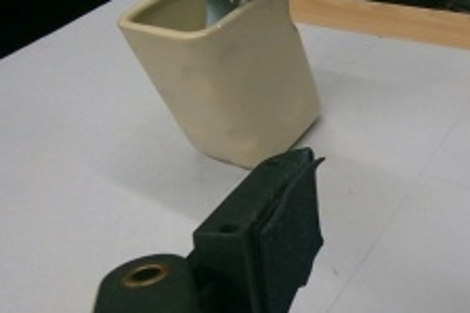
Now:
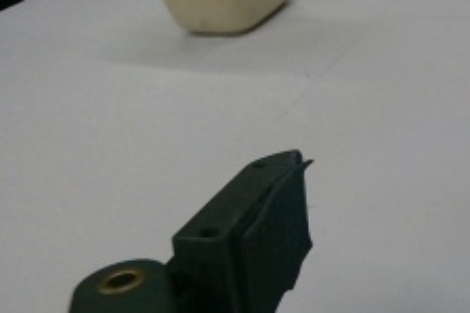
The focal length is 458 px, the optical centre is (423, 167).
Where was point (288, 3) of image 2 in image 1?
[318, 121]
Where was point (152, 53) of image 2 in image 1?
[162, 180]
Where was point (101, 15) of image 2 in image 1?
[112, 92]
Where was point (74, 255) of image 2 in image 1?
out of view
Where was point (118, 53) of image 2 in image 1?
[126, 168]
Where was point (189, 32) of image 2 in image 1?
[204, 154]
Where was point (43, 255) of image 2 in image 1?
out of view
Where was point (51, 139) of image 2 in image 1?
out of view
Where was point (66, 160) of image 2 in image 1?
out of view
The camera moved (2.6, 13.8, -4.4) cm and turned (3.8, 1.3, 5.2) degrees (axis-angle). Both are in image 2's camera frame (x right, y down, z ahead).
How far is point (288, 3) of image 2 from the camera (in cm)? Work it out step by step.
Match in image 1: (318, 121)
Lens distortion: small
Corrected for the turn = (318, 121) rotated by (-3.8, -1.3, -5.2) degrees = (305, 161)
Parallax in y = 161 − 3 = 158 px
Pixels from centre = 161 − 167 = -6 px
Depth = (focal length × move down − pixels from centre × move ahead) / parallax = (458 × 13.8 − (-6) × (-4.4)) / 158 = (6320.4 − 26.4) / 158 = 6294 / 158 = 39.8 cm
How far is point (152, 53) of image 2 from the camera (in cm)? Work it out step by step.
Match in image 1: (162, 180)
Lens distortion: small
Corrected for the turn = (162, 180) rotated by (-3.8, -1.3, -5.2) degrees = (150, 235)
Parallax in y = 235 − 53 = 182 px
Pixels from centre = 235 − 167 = 68 px
Depth = (focal length × move down − pixels from centre × move ahead) / parallax = (458 × 13.8 − 68 × (-4.4)) / 182 = (6320.4 − (-299.2)) / 182 = 6619.6 / 182 = 36.4 cm
